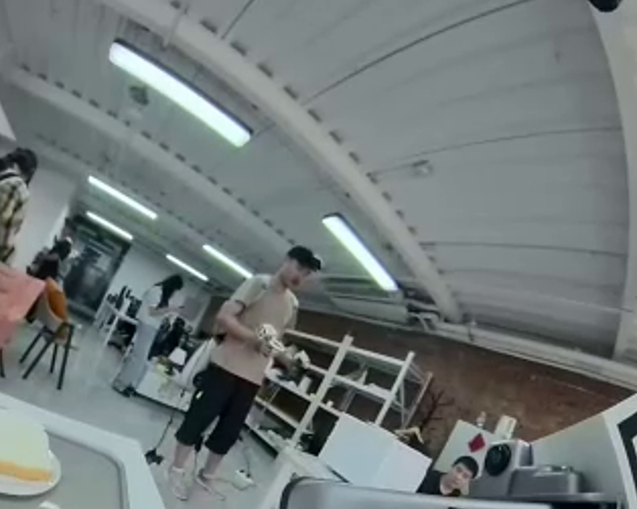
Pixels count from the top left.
Pixel (471, 461) has a depth from the camera of 6.8 ft.
Pixel (435, 390) has a depth from the camera of 11.7 ft.
Pixel (433, 120) has a depth from the camera of 7.0 ft.
